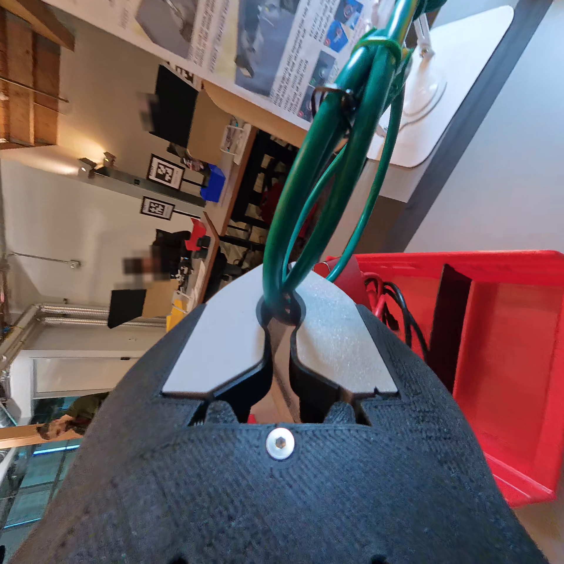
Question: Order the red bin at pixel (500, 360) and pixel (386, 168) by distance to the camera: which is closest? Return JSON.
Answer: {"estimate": "pixel (386, 168)"}

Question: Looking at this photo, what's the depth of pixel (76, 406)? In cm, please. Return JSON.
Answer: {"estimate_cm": 276.3}

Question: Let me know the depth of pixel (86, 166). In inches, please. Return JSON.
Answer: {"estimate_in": 149.1}

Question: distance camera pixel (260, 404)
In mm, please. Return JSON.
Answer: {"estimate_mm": 648}

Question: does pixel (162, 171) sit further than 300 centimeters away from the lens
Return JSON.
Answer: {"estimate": false}

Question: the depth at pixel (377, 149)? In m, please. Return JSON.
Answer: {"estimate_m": 0.502}

